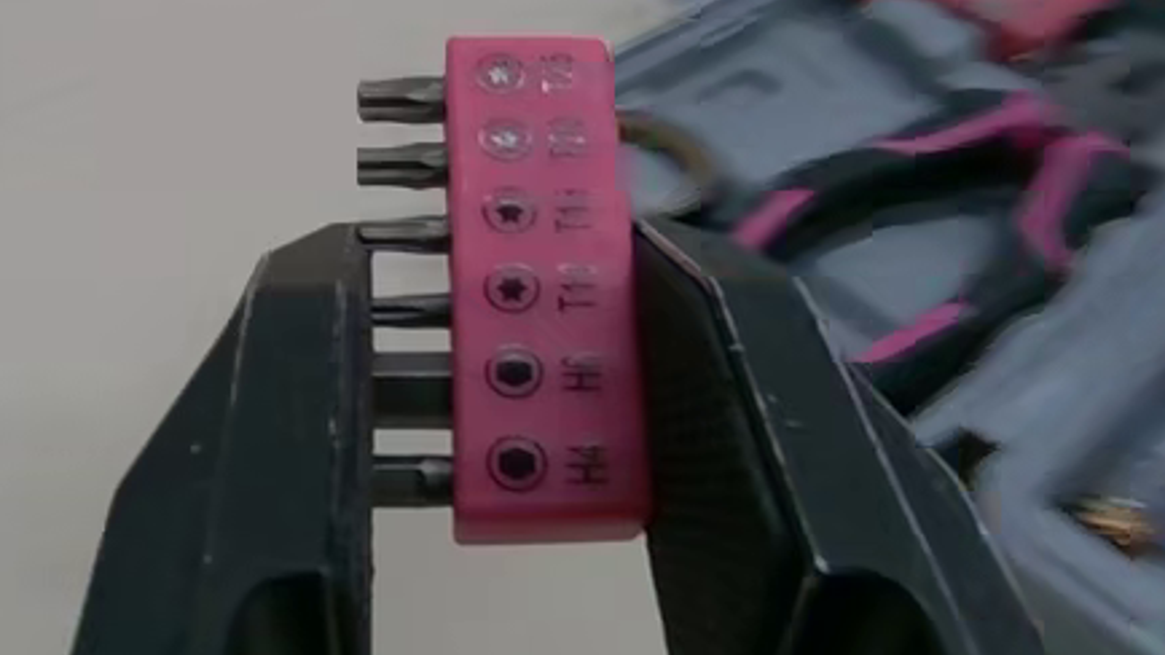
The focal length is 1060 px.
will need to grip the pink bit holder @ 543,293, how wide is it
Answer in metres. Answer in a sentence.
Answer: A gripper closing on the pink bit holder @ 543,293 needs an opening of about 0.015 metres.
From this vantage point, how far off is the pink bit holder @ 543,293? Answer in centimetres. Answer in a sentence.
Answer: Seen from the camera, the pink bit holder @ 543,293 lies at a depth of 8.6 centimetres.
